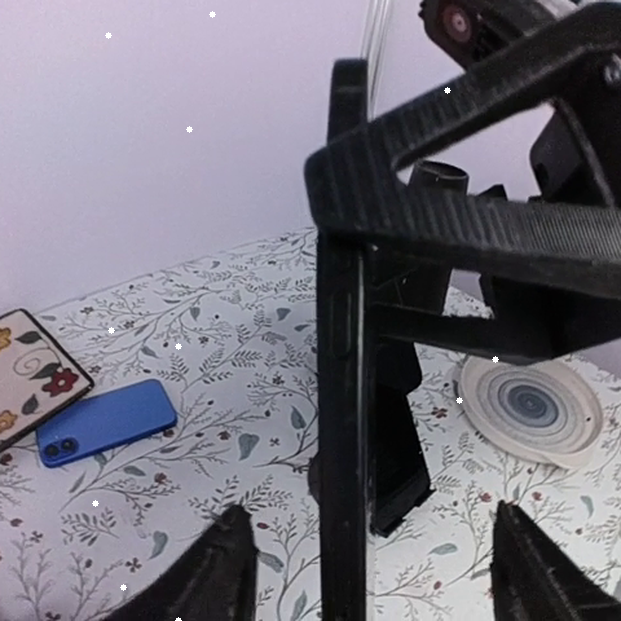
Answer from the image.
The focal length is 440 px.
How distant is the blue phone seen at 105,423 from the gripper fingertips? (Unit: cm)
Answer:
38.2 centimeters
